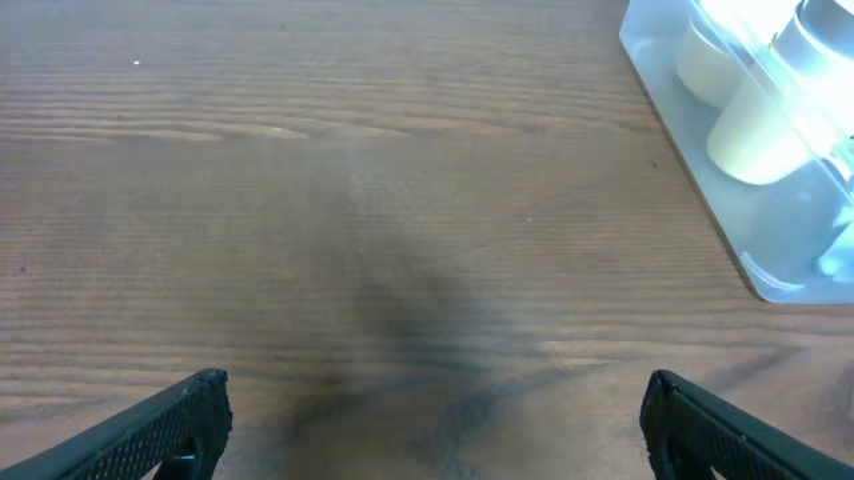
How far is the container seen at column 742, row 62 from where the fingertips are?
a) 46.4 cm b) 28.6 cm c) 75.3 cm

b

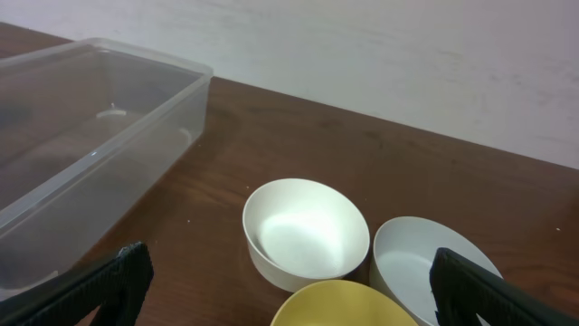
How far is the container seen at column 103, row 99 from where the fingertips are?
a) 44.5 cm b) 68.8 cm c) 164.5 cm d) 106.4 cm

a

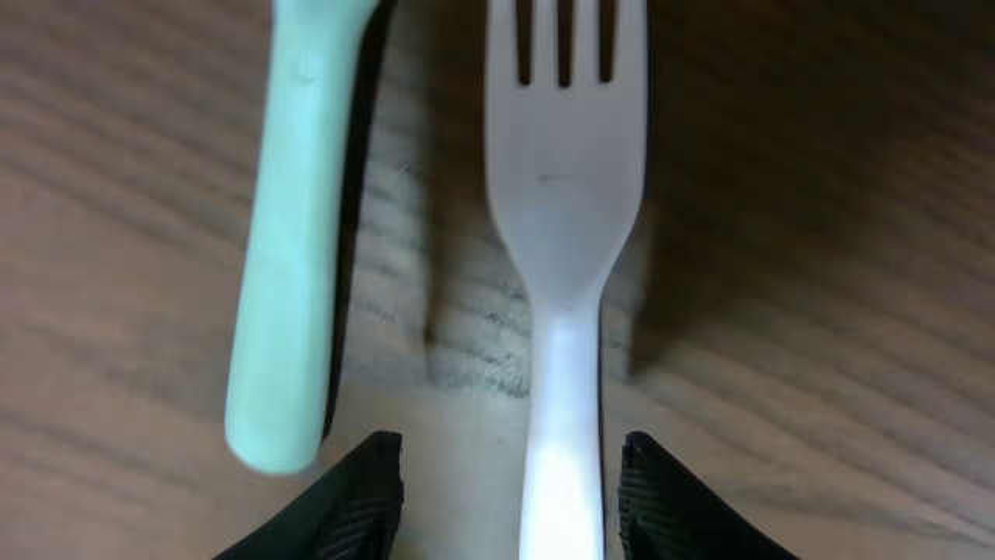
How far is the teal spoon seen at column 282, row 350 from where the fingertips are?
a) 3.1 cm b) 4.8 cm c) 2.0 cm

b

